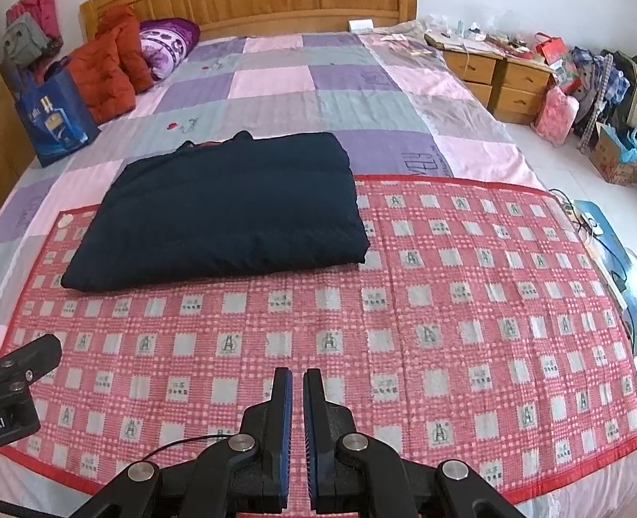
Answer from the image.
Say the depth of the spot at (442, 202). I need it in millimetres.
690
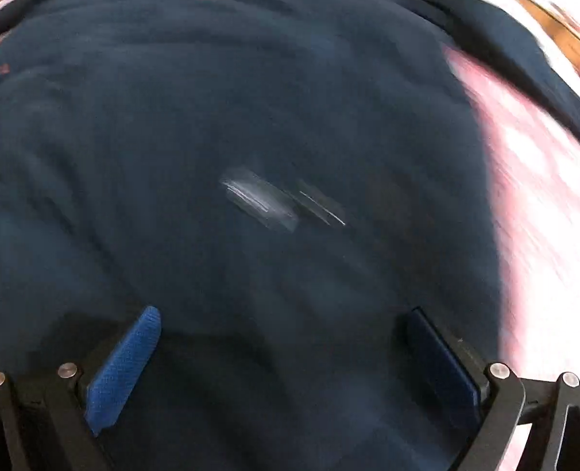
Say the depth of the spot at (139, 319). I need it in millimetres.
91
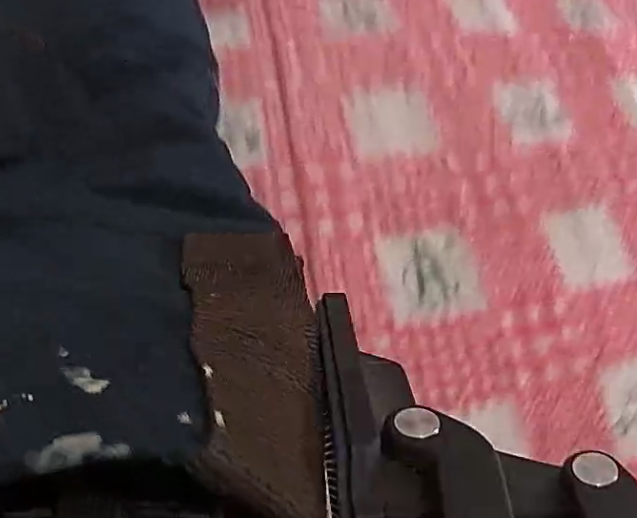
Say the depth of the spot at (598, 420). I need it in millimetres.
211
